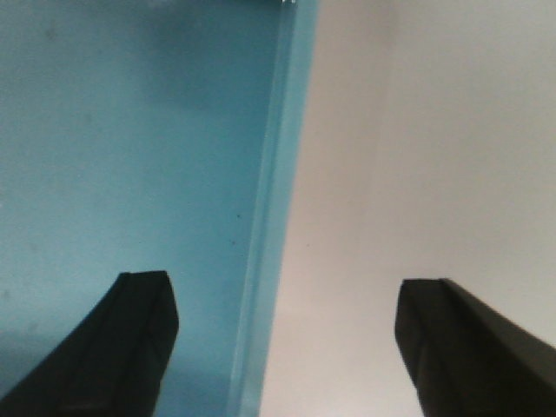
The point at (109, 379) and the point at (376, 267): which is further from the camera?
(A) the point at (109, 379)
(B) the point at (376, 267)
(B) the point at (376, 267)
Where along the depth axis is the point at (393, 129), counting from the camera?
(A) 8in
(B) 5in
(A) 8in
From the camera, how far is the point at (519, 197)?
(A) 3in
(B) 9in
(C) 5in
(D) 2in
(B) 9in
